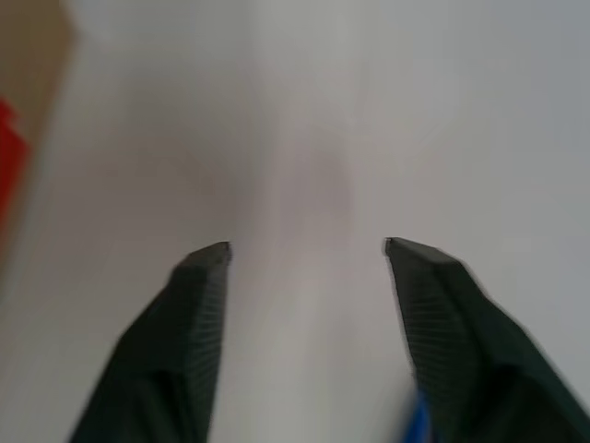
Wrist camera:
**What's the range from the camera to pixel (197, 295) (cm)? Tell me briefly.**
From where the picture was taken, pixel (197, 295) is about 6.7 cm away.

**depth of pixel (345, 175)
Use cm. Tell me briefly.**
Along the camera's viewing axis, pixel (345, 175) is 14.0 cm out.

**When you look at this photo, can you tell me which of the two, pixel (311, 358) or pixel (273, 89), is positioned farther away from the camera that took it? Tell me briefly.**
Seen from the camera, of pixel (311, 358) and pixel (273, 89) the further one is pixel (273, 89).

